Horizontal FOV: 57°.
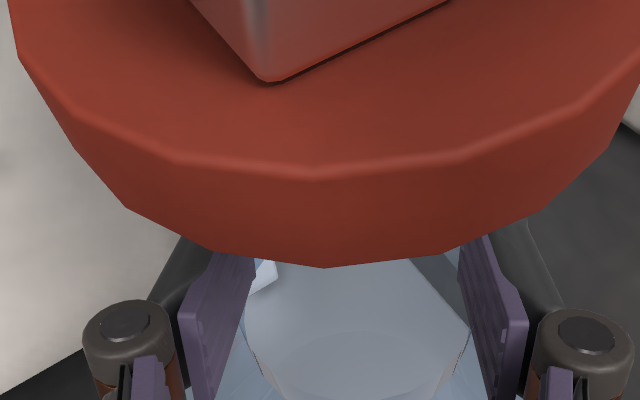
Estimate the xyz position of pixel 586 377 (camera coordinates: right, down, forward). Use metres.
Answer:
(0.041, 0.027, 0.090)

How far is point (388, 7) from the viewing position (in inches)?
1.96

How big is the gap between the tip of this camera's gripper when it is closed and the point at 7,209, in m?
0.148

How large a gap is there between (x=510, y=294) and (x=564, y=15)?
0.213 ft

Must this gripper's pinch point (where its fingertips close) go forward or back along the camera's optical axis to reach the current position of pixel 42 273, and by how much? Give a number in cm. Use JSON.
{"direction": "forward", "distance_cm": 11.4}

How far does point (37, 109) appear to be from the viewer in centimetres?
19.6

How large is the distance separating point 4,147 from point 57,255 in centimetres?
6.3

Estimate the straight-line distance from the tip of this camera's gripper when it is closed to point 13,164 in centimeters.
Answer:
13.8

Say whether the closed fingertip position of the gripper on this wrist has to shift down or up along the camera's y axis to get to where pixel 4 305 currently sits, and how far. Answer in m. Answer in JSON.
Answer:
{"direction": "down", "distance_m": 0.029}

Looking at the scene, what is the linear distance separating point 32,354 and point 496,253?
0.248 metres

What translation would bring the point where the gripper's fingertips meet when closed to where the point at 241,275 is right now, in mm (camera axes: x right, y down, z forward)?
(-26, 2, 1)

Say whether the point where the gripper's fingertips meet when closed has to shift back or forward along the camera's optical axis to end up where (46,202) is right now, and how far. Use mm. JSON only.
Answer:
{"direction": "forward", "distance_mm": 89}

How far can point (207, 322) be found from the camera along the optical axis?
11.0 cm

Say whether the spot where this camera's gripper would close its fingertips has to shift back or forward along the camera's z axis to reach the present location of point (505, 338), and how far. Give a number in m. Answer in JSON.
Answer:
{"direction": "back", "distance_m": 0.033}

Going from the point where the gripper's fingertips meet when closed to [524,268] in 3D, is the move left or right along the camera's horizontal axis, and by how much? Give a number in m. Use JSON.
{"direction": "right", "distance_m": 0.031}

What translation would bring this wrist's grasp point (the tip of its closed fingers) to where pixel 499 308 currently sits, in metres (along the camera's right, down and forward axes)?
(0.025, 0.004, -0.029)

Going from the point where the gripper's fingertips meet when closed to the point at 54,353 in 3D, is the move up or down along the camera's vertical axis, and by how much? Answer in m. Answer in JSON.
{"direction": "down", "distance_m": 0.061}

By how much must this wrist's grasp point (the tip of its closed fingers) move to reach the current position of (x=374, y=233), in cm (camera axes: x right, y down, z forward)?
(-0.3, -1.3, -8.4)

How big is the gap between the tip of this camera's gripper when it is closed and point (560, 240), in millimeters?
246

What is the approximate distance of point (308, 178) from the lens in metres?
0.045
